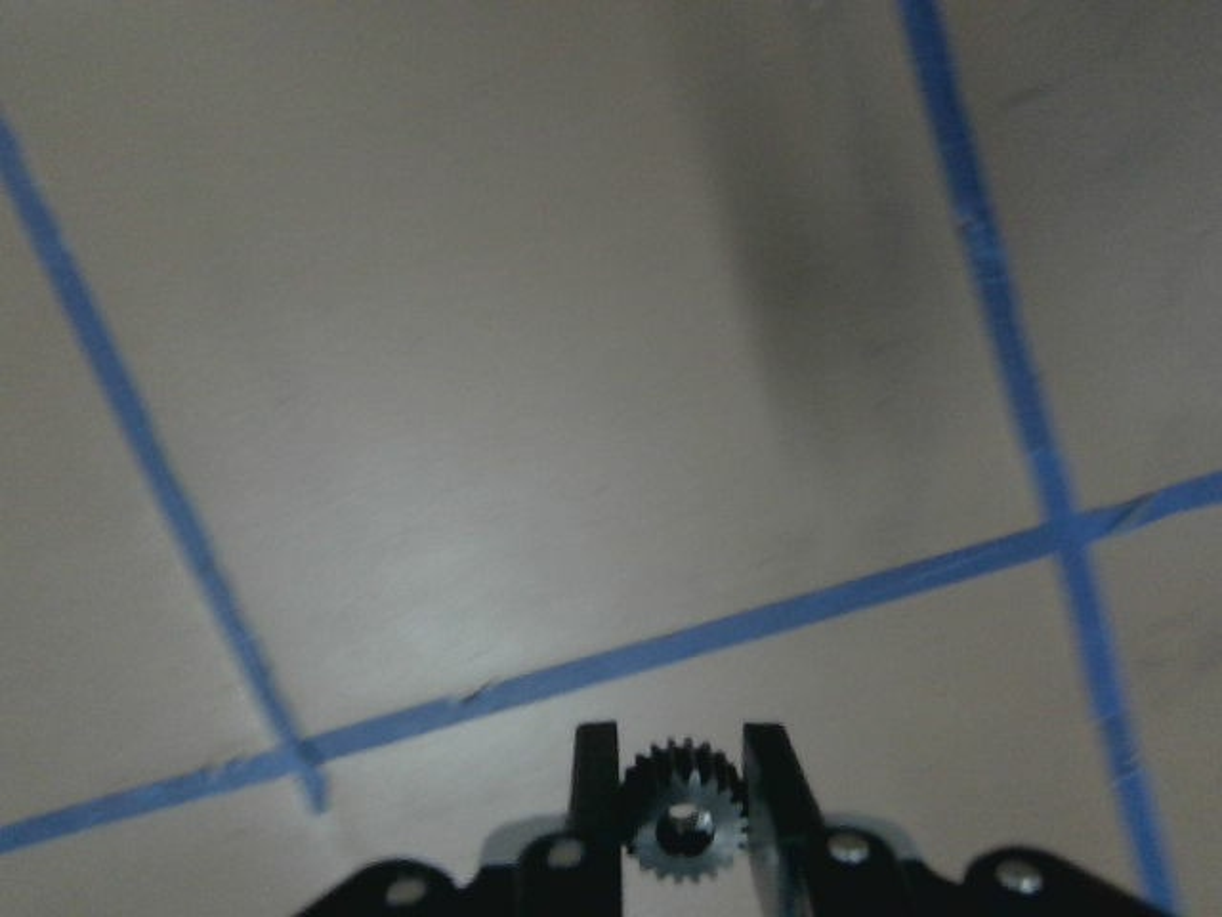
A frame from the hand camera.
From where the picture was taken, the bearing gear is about 138 mm away.
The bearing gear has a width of 18 mm.
